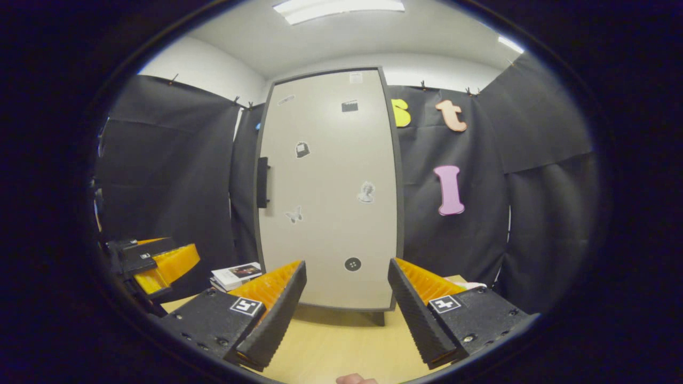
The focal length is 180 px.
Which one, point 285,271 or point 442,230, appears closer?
point 285,271

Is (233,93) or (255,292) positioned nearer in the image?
(255,292)

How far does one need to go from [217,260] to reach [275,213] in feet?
2.887

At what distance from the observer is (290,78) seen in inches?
17.80

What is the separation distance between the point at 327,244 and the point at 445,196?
0.810 meters

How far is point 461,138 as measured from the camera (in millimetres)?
825

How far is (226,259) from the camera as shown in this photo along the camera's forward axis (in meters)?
0.935

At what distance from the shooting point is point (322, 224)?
1.304 feet

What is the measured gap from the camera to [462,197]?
852 mm

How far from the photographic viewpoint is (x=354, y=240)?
1.250 ft

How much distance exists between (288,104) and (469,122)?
3.541 ft

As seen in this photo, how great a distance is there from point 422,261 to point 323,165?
0.943 metres

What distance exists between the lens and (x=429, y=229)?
0.914 m

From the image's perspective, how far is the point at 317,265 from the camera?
398mm

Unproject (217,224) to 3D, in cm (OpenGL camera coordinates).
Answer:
(-84.2, -21.5, -91.1)

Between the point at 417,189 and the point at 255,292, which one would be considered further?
the point at 417,189

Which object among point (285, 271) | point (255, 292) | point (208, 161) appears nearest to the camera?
point (255, 292)

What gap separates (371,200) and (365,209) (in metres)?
0.027

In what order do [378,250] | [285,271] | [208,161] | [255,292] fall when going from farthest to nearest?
1. [208,161]
2. [378,250]
3. [285,271]
4. [255,292]

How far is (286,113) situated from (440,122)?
92.6 centimetres

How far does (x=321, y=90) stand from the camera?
0.421 meters

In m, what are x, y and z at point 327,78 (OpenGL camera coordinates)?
(-0.049, 0.426, -0.422)

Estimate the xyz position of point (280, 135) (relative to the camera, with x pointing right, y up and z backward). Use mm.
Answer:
(-176, 194, -434)
